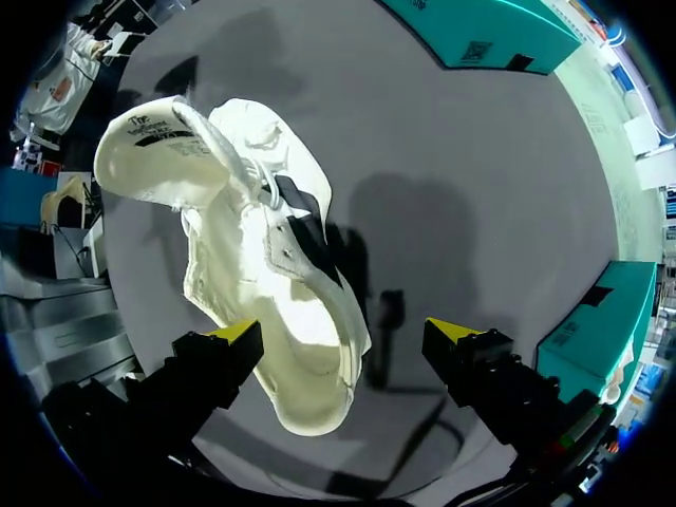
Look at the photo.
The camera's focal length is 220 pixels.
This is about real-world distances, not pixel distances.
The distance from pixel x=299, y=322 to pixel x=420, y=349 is 132 mm.
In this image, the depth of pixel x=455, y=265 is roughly 207 mm.
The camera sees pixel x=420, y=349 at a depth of 208 mm.
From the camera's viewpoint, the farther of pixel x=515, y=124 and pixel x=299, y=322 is pixel x=515, y=124.
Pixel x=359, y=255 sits 212 mm from the camera.
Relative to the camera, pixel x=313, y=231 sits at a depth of 151 mm.
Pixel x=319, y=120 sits 214 mm from the camera.
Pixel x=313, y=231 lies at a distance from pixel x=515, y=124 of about 303 mm.
